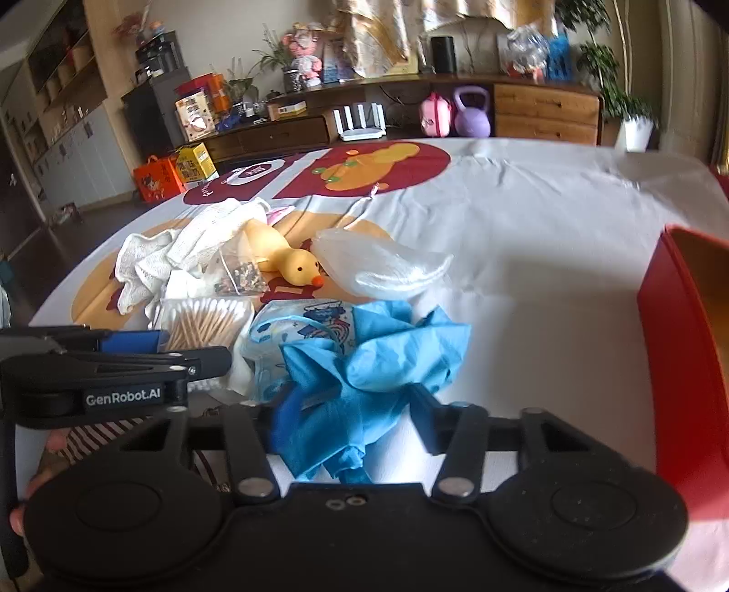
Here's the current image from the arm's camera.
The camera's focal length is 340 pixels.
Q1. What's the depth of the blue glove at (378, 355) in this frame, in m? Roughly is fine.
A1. 0.16 m

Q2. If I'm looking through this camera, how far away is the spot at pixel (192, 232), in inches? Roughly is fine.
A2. 11 in

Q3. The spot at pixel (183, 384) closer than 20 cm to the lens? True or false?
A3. true

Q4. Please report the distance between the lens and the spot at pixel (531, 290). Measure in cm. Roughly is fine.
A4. 22 cm

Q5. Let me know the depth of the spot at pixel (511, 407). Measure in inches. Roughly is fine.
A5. 6 in

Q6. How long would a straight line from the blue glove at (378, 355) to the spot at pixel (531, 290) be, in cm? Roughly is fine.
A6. 14 cm

